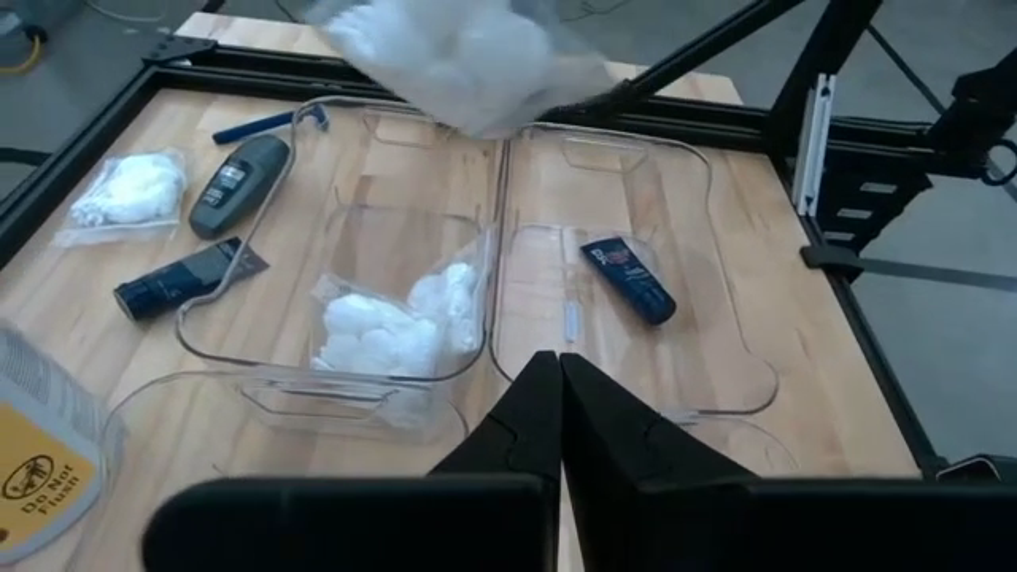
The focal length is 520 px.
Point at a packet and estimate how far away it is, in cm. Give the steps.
Position in the image: (126, 189)
Edge pixels: (73, 203), (183, 192)
Apparent size = sqrt((183 - 73)**2 + (203 - 192)**2) = 111 px
Real size ~ 9.0 cm
Distance from the camera = focal length * real size / apparent size = 520 * 9.0 / 111 = 42.2 cm
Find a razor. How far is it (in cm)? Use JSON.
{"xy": [264, 123], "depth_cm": 54.2}
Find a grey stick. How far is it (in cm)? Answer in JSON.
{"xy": [239, 181], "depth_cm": 45.2}
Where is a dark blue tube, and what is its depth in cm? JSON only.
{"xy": [630, 278], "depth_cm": 44.9}
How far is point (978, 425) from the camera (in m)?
1.388
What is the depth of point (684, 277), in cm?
48.7
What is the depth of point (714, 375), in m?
0.420
